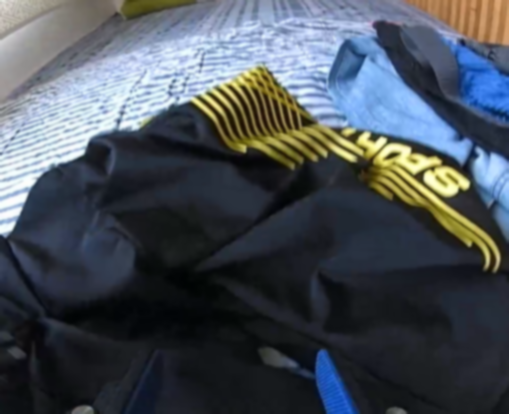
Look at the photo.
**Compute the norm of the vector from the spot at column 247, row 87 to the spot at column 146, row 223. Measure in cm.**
11.5 centimeters

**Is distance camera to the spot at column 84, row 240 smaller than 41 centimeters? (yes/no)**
yes

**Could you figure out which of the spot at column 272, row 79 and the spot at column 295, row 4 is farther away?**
the spot at column 295, row 4

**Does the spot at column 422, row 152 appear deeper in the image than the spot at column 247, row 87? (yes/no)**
no

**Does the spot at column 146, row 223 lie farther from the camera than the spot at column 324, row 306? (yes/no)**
yes

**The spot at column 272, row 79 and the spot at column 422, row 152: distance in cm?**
11.4 centimeters

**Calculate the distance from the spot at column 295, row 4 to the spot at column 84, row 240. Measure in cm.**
87.3 centimeters

